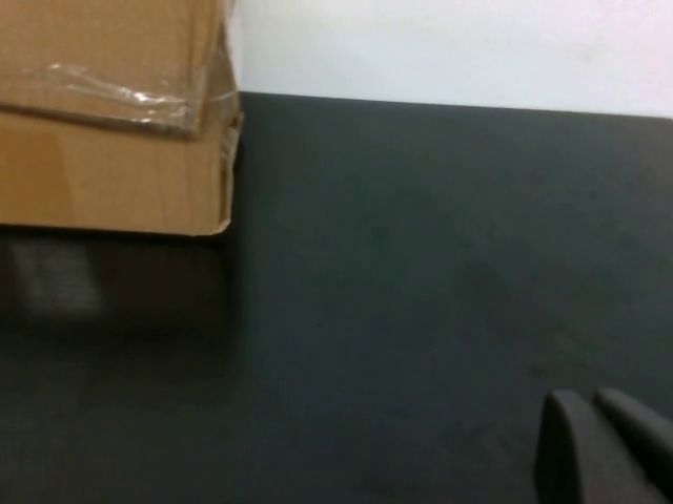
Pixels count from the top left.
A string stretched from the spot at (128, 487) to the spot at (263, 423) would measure 2.6 inches.
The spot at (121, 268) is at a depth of 15.2 inches.
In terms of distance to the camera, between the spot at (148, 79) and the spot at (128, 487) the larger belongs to the spot at (148, 79).
